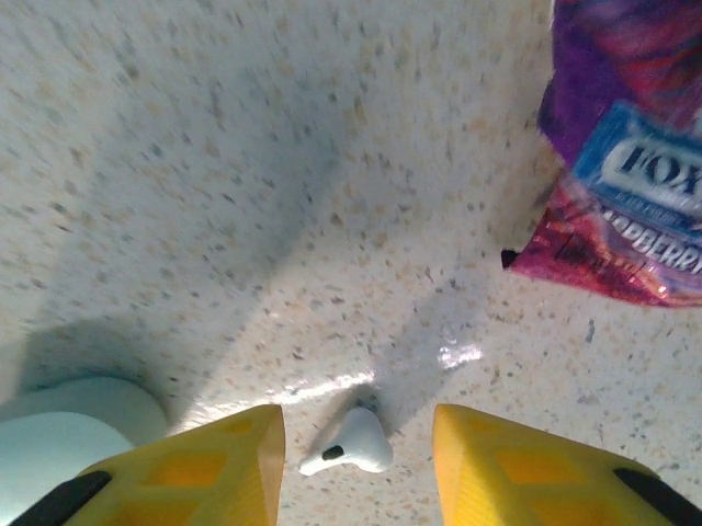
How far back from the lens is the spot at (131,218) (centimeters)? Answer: 12.0 cm
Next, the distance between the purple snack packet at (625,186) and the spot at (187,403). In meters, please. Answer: 0.136 m
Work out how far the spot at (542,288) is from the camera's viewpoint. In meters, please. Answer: 0.130 m
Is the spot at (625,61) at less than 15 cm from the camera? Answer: yes
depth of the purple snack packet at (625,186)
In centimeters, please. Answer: 9.4 cm
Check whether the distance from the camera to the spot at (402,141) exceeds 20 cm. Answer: no
